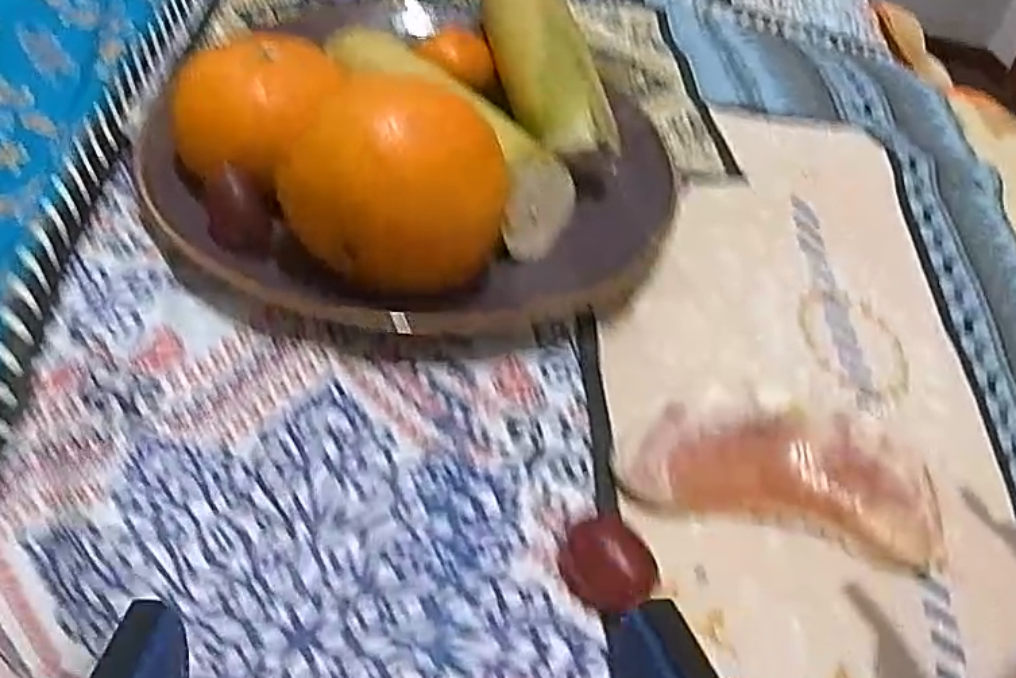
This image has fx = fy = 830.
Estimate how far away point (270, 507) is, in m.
0.212
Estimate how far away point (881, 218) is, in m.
0.319
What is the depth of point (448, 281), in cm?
23.1
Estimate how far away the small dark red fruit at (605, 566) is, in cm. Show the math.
Actual span ≈ 2.1 cm
Endpoints: (577, 595), (637, 535)
Apparent span = √((637 − 577)² + (595 − 535)²) = 85 px
Distance from the camera = focal length × actual span ÷ apparent span = 830 × 2.1 ÷ 85 = 20.5 cm
